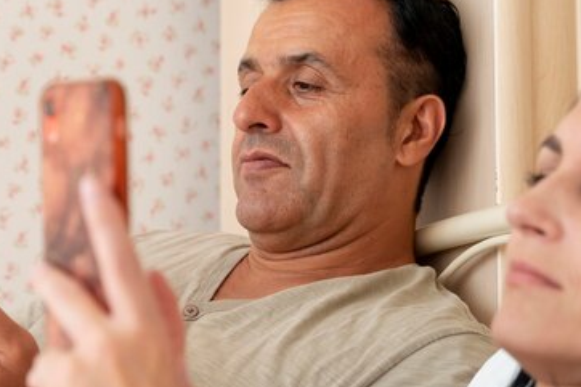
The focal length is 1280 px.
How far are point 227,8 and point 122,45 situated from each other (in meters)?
0.22

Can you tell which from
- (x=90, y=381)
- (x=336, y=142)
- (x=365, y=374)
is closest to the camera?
(x=90, y=381)

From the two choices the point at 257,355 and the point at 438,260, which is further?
the point at 438,260

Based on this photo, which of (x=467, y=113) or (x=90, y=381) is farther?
(x=467, y=113)

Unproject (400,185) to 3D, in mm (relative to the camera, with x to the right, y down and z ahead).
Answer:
(143, -10, 1675)

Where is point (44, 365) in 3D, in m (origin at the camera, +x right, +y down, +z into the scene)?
(-0.12, 0.08, 0.62)

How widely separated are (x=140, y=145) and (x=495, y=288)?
1167 mm

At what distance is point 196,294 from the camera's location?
1636 mm

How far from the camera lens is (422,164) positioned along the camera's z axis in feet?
5.53

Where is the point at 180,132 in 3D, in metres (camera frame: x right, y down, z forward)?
(-0.22, -0.12, 2.58)

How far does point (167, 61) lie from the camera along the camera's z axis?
2.58m

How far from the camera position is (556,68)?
57.8 inches

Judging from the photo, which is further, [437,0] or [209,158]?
[209,158]

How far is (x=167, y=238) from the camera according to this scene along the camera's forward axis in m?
1.86

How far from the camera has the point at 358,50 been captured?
5.50ft

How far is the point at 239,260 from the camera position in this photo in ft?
5.70

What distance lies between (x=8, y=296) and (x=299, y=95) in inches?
39.6

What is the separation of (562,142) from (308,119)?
0.71 meters

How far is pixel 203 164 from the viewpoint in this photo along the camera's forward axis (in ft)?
8.50

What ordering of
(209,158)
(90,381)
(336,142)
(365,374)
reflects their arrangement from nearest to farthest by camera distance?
(90,381) → (365,374) → (336,142) → (209,158)

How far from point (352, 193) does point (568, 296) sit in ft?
2.60

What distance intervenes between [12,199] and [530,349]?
5.70 feet

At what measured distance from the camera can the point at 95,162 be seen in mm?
675
